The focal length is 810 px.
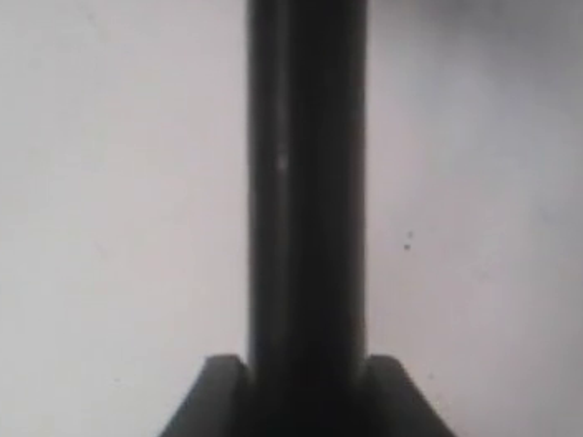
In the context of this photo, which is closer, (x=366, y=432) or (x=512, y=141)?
(x=366, y=432)

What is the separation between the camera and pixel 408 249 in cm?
12.8

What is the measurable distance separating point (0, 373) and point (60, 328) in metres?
0.017

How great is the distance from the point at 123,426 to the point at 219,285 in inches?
1.45

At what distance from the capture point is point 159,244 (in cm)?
13.4

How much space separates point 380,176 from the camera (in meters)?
0.124

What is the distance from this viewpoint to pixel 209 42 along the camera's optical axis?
12.0 centimetres

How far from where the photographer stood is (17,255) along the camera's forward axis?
0.454ft

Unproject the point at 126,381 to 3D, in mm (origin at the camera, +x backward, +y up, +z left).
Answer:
(-147, -29, 30)

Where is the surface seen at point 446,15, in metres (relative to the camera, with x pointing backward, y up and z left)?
(-0.114, 0.028, -0.021)

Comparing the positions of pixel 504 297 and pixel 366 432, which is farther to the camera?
pixel 504 297

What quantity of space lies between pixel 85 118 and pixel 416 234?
5.4 cm

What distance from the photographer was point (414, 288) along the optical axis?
13.1 centimetres

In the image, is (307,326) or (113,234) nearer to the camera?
(307,326)

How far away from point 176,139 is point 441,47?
42mm

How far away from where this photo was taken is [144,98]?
124 mm

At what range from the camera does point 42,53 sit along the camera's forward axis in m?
0.123

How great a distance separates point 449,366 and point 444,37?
0.178 feet

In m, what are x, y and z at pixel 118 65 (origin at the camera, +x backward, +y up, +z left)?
(-0.123, 0.023, 0.026)

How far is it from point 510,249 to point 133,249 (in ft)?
0.199

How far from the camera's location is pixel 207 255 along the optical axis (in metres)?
0.134
